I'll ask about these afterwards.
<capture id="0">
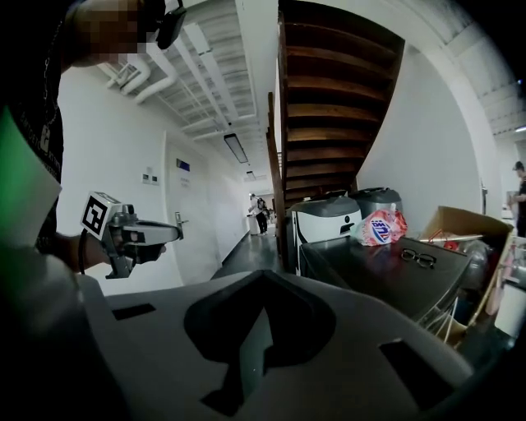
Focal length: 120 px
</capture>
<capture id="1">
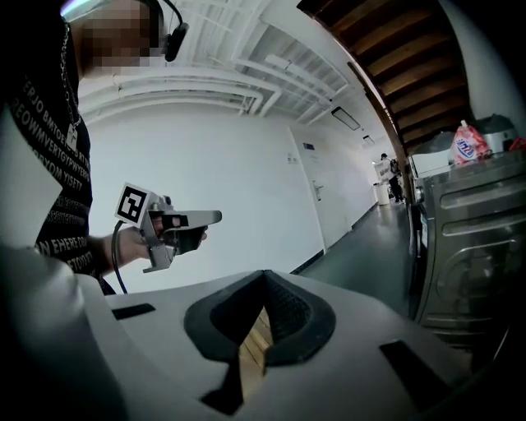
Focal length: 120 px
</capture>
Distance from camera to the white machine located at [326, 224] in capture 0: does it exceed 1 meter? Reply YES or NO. NO.
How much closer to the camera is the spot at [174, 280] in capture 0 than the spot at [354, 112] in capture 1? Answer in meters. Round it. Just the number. 1.0
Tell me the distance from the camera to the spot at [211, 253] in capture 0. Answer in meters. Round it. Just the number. 2.0
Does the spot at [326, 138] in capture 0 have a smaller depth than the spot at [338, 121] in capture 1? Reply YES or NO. YES.
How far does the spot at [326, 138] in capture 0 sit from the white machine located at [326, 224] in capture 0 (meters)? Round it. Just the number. 1.1
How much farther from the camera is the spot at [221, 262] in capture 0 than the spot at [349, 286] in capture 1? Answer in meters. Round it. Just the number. 1.4
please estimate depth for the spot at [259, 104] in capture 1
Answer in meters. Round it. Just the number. 1.3
